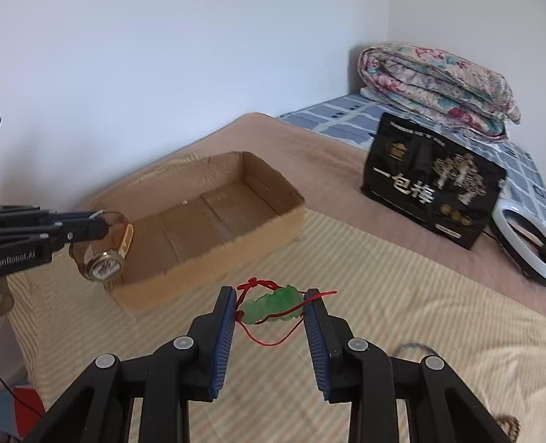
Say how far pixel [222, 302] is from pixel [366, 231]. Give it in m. 0.32 metres
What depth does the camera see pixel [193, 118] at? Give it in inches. 22 inches
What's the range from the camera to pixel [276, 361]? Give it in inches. 9 inches
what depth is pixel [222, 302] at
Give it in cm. 10 centimetres
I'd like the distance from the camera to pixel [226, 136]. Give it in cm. 61 centimetres
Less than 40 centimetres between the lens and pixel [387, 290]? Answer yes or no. yes
